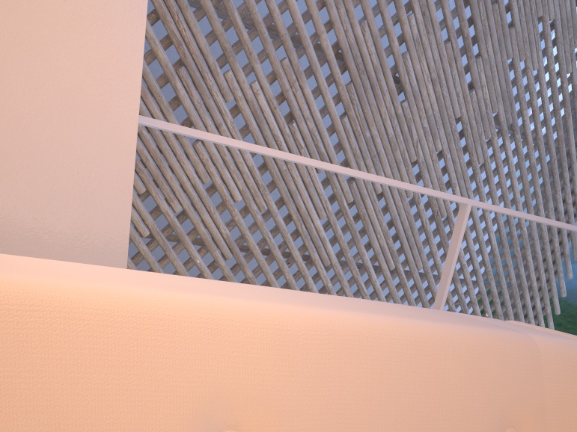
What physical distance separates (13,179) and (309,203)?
225cm

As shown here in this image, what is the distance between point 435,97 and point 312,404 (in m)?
3.01

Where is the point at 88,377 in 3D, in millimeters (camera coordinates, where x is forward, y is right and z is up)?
(300, -99, -74)

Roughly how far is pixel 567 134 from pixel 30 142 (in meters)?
3.74

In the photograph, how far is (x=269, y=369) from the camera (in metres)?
0.36

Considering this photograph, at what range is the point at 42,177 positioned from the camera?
65 cm

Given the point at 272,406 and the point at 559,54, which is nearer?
the point at 272,406

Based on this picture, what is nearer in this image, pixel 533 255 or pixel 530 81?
pixel 530 81

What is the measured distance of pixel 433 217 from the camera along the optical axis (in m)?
3.37

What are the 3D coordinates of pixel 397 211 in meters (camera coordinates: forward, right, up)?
(3.19, 0.51, 0.01)

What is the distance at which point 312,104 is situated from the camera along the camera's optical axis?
2.83 meters

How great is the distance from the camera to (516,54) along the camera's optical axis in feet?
11.6

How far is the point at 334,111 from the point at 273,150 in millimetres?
2040

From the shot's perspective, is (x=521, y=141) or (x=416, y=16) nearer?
(x=416, y=16)

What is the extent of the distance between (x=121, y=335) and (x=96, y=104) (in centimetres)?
41

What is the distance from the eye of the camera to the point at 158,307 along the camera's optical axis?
1.09 ft

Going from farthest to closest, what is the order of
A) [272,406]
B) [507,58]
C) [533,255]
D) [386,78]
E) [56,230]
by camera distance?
[533,255], [507,58], [386,78], [56,230], [272,406]

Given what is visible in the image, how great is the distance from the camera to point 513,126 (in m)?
3.62

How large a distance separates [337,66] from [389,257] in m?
0.84

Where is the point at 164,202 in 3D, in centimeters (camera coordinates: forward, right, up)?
(246, -45, 4)

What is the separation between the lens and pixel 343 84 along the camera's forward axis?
2.91m

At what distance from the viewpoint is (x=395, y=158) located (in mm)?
3155

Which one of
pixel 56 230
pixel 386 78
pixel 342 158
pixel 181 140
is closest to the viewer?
pixel 56 230
